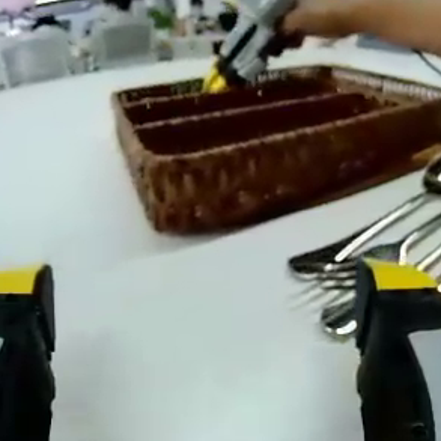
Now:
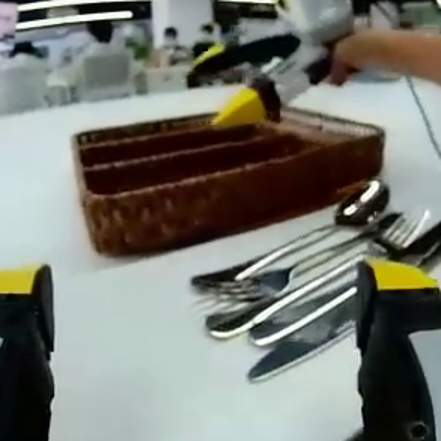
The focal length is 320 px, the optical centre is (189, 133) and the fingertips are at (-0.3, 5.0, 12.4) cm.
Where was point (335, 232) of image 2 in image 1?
[429, 201]
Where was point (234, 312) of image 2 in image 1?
[344, 303]
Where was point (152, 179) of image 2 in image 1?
[221, 139]
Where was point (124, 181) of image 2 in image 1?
[182, 143]
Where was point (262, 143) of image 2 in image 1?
[333, 101]
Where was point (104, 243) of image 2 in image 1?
[167, 218]
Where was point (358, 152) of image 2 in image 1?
[434, 114]
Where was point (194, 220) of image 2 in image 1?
[277, 187]
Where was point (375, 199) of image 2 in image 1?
out of view
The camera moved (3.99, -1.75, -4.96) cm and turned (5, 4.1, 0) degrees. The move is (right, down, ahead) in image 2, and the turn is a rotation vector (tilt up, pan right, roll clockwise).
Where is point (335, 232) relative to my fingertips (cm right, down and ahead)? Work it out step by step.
Same point in image 1: (429, 201)
Lens distortion: too large to triangulate
Depth ≈ 23.7 cm
Right of the camera ≈ 12.2 cm
Down from the camera ≈ 8.2 cm
From the fingertips = (right, down, depth) − fingertips = (12.2, 8.2, 23.7) − (-0.3, 5.0, 12.4) = (12.5, 3.2, 11.3) cm
If I closed now, would that point be between the fingertips? no
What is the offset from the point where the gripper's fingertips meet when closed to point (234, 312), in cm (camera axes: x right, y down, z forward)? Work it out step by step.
Same point in image 1: (344, 303)
Lens distortion: too large to triangulate
Depth ≈ 16.7 cm
Right of the camera ≈ 2.7 cm
Down from the camera ≈ 10.6 cm
From the fingertips = (right, down, depth) − fingertips = (2.7, 10.6, 16.7) − (-0.3, 5.0, 12.4) = (3.0, 5.6, 4.3) cm
If I closed now, would that point be between the fingertips? no
